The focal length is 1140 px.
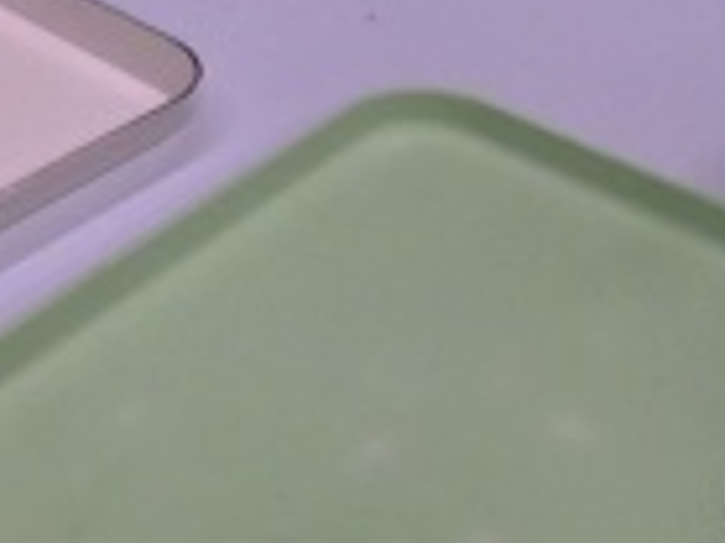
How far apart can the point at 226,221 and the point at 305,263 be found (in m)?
0.027

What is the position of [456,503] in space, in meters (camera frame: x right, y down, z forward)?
(0.021, 0.054, 0.269)

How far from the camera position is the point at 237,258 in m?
0.326

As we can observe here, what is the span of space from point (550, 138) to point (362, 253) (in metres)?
0.084

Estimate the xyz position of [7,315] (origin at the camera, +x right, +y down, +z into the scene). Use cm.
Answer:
(-9.8, 1.2, 30.4)

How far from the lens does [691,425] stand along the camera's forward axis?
0.984 ft

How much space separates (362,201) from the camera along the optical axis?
1.166 feet

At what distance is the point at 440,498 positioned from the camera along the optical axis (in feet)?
0.887

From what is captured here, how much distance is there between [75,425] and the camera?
0.888 feet

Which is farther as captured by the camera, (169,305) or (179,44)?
(179,44)

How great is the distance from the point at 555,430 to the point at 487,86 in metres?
0.171

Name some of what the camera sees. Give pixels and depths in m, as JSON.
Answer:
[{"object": "tray", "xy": [414, 509], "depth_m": 0.267}]

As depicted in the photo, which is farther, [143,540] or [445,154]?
[445,154]

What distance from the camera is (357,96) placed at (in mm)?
411

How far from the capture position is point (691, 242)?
0.360 metres

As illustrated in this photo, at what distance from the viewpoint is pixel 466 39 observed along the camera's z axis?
45.1 cm

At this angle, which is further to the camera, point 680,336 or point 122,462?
point 680,336

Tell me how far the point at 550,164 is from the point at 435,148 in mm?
37
